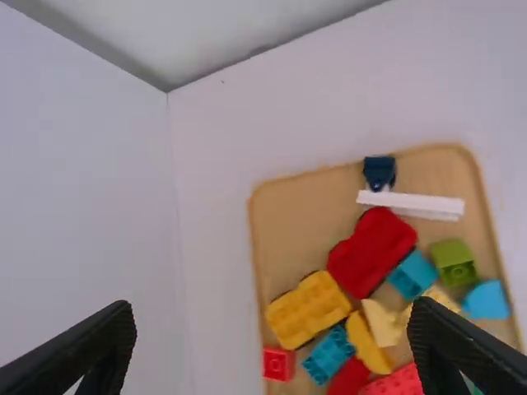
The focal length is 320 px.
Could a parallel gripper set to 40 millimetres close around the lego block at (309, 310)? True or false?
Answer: false
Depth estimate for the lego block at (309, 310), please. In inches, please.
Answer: about 14.1 inches
